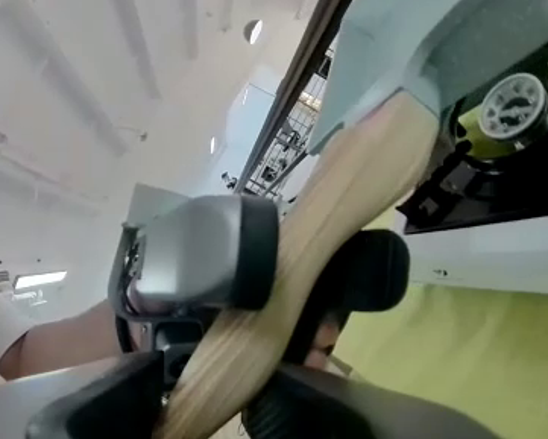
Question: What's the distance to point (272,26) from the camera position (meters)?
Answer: 5.896 m

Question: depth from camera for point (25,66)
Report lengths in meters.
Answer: 1.304 m

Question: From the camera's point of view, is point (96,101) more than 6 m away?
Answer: no

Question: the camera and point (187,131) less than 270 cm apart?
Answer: no

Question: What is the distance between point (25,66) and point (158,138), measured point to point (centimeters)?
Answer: 352.5 cm

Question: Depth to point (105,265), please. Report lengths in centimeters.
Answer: 411.7 cm

